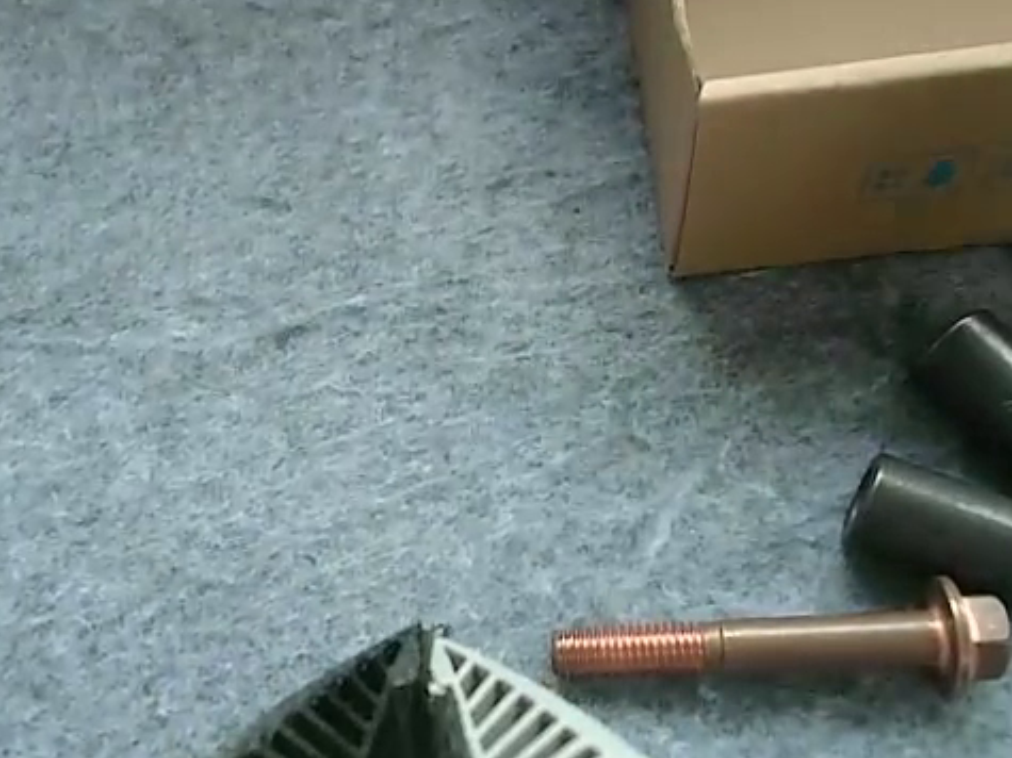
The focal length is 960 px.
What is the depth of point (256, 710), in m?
0.179
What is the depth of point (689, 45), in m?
0.157
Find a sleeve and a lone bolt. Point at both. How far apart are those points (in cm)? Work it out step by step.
Sleeve: pixel (966, 535), depth ≈ 16.1 cm
Lone bolt: pixel (785, 637), depth ≈ 16.3 cm
Gap in the image plane ≈ 3.4 cm
Depth gap = 16.3 - 16.1 = 0.2 cm
Straight-line distance = sqrt(gap in the image plane^2 + depth gap^2) = sqrt(3.4^2 + 0.2^2) = 3.4 cm
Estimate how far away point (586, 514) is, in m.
0.184
